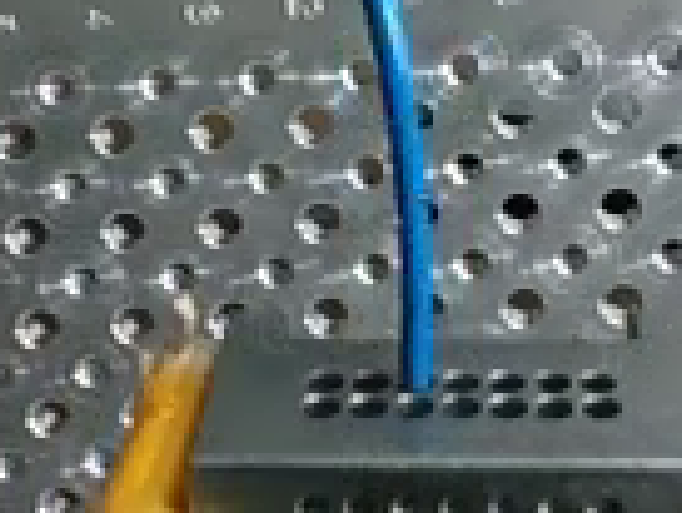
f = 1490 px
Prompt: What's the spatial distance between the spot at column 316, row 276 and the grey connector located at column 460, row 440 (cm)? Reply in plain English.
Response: Between the spot at column 316, row 276 and the grey connector located at column 460, row 440, the distance is 19.3 cm.

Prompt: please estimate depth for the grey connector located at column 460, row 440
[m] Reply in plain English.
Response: The distance between the lens and the grey connector located at column 460, row 440 is 0.113 m.

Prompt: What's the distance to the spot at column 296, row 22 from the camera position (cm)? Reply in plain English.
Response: The range from the camera to the spot at column 296, row 22 is 29.0 cm.

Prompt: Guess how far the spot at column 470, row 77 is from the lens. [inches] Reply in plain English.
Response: The camera is separated from the spot at column 470, row 77 by 11.4 in.

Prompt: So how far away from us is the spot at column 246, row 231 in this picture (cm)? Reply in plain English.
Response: The distance between the lens and the spot at column 246, row 231 is 30.4 cm.

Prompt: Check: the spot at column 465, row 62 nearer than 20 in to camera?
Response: yes

